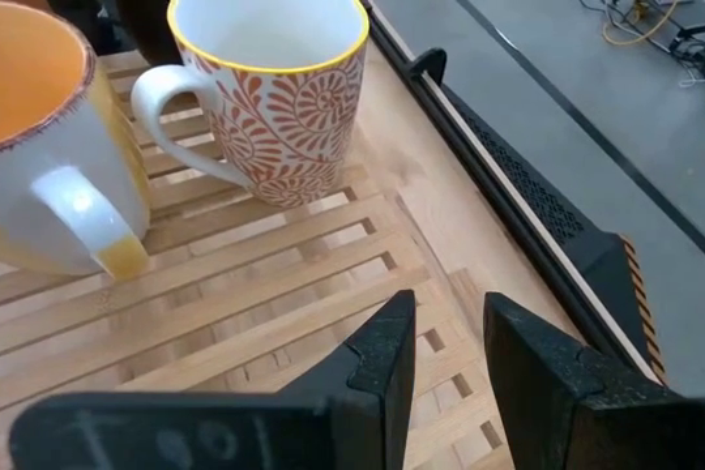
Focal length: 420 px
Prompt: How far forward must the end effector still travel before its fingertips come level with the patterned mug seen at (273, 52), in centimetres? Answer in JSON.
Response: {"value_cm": 14.9}

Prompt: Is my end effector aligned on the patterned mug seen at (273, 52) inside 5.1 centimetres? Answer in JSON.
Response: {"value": false}

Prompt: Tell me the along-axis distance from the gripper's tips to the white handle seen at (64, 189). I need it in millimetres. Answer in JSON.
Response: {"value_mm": 48}

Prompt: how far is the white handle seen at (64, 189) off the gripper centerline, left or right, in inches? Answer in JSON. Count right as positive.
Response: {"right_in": -5.2}

